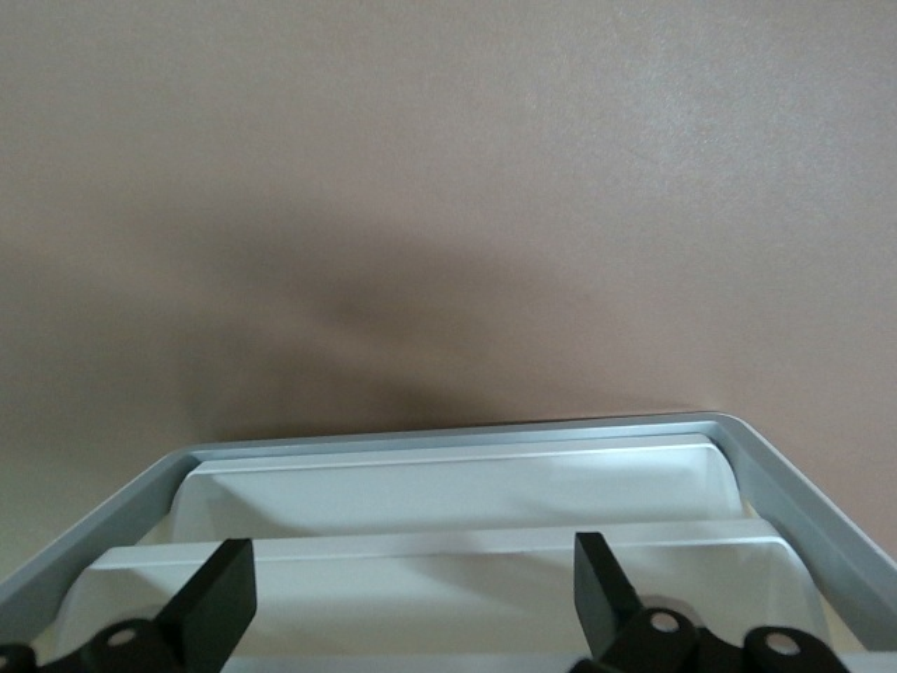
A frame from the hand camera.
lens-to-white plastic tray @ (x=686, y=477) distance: 0.237 metres
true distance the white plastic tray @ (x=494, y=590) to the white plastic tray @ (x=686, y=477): 0.106 metres
